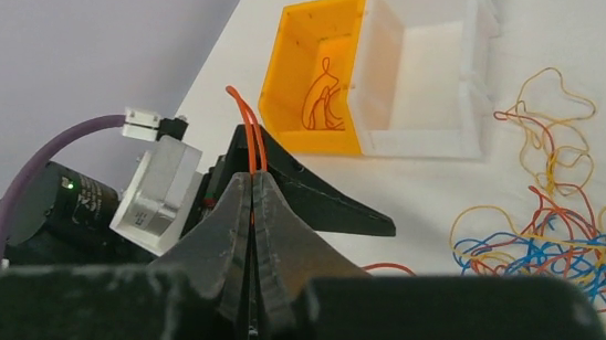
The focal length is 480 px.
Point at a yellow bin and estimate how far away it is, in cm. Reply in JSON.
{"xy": [306, 84], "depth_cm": 61.8}
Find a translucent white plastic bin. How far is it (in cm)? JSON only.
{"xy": [417, 93], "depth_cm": 53.2}
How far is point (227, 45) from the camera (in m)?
0.794
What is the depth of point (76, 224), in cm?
29.5
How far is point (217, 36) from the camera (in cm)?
87.1
